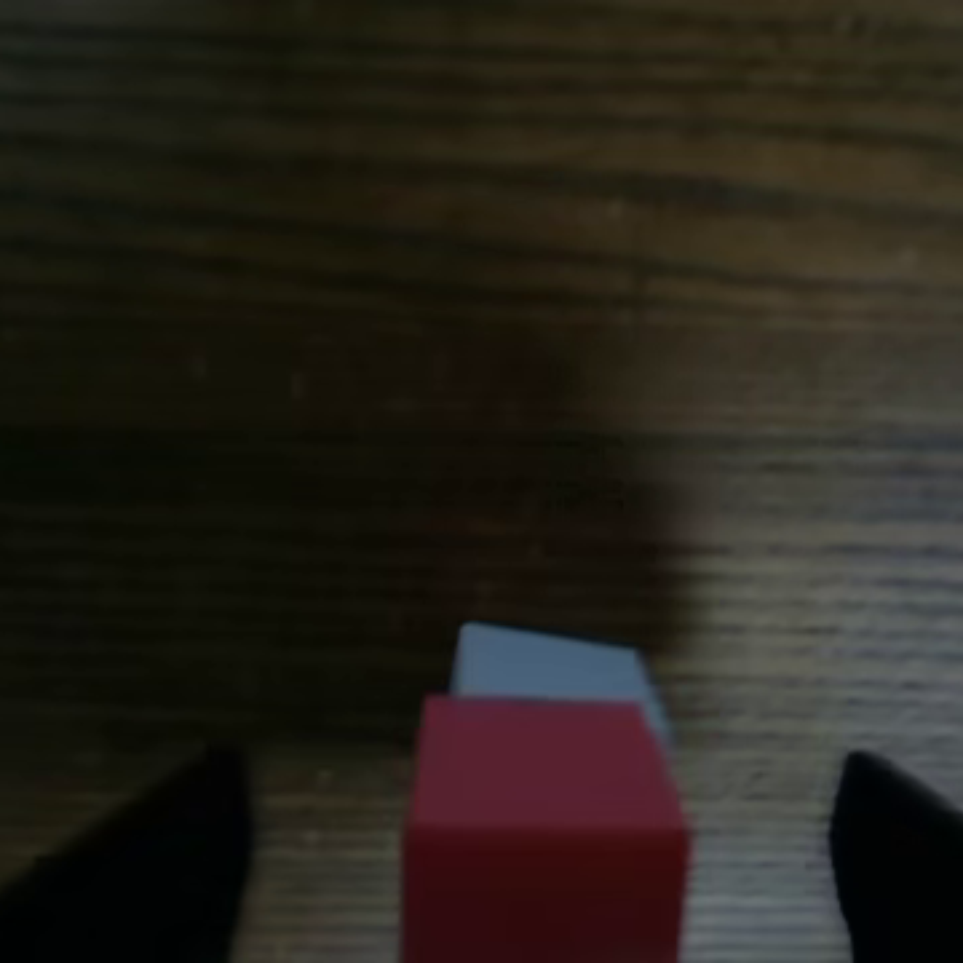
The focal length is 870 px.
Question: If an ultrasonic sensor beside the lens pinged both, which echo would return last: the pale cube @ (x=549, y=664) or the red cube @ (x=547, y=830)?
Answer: the pale cube

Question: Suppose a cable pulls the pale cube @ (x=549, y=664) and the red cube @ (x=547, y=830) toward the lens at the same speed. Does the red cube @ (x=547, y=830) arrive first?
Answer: yes

